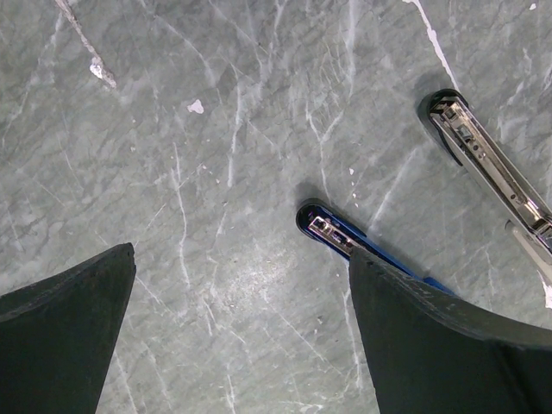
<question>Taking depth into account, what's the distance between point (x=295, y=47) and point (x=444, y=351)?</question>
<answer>around 25.6 cm</answer>
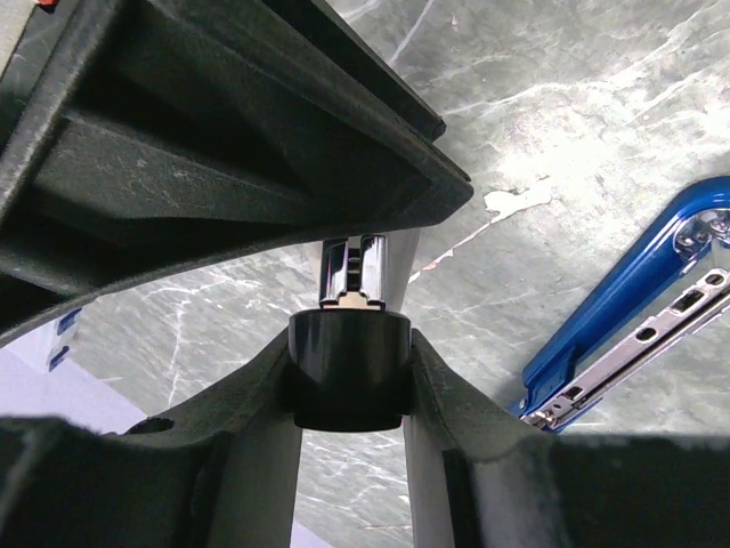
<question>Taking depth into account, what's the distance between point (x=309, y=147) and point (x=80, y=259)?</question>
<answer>around 5.1 cm</answer>
